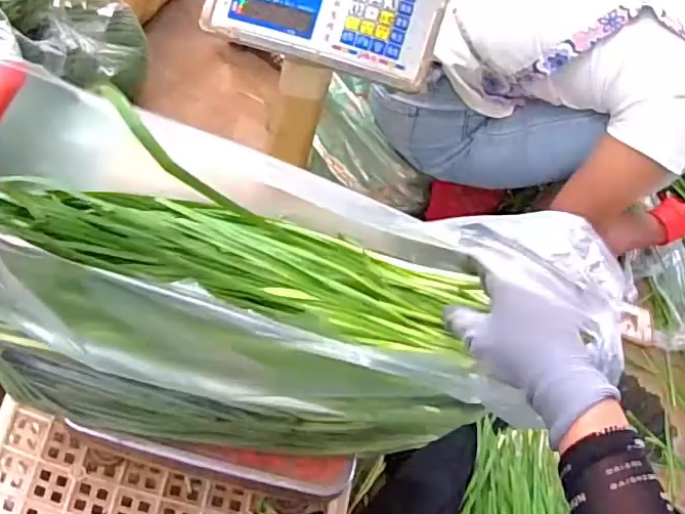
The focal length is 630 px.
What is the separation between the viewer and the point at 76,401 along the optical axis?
50.8cm

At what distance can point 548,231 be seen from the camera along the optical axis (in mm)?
389

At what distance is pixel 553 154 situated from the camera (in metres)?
0.85

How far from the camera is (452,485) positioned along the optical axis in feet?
2.25

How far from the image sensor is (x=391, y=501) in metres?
0.68

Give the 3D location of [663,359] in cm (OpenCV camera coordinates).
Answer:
(52.5, 16.0, 91.7)

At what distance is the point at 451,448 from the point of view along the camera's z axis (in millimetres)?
733

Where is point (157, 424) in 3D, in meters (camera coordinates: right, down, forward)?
(-0.162, 0.147, 0.523)

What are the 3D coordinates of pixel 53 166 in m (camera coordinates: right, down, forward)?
(-0.398, -0.129, 0.803)

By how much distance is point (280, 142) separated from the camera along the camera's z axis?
0.76 metres

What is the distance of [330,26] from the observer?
0.61 metres

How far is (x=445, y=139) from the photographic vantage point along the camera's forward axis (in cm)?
88.2
